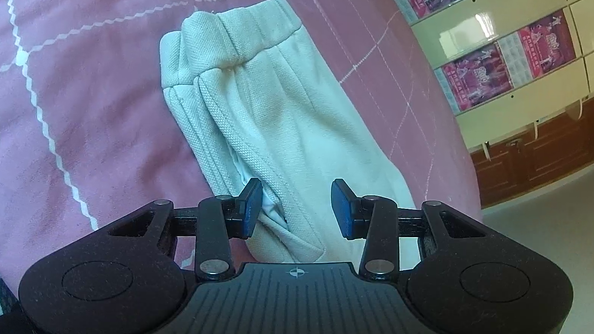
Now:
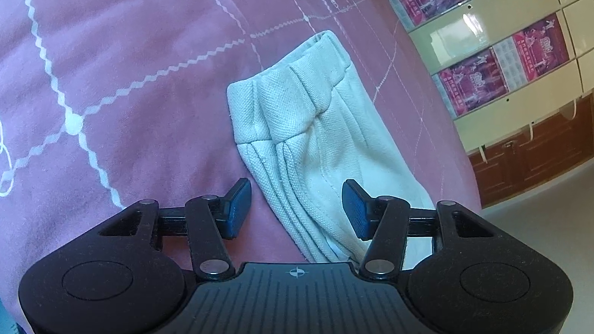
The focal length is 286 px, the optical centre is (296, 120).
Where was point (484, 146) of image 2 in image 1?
[488, 144]
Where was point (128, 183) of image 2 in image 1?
[52, 104]
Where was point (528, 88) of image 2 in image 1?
[534, 85]
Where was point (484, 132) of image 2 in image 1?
[488, 129]
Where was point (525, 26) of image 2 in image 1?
[531, 21]
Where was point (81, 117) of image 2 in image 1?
[28, 53]
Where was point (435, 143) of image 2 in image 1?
[425, 130]
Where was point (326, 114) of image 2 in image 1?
[250, 63]
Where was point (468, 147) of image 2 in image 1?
[471, 144]
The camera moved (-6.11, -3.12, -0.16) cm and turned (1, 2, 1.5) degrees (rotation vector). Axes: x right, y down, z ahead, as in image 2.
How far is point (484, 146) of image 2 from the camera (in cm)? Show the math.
In image 1: (488, 144)
Lens distortion: too large to triangulate
Estimated depth ≈ 232.1 cm
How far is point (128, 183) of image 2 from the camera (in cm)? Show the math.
In image 1: (52, 104)
Lens distortion: too large to triangulate
Estimated depth ≈ 10.8 cm
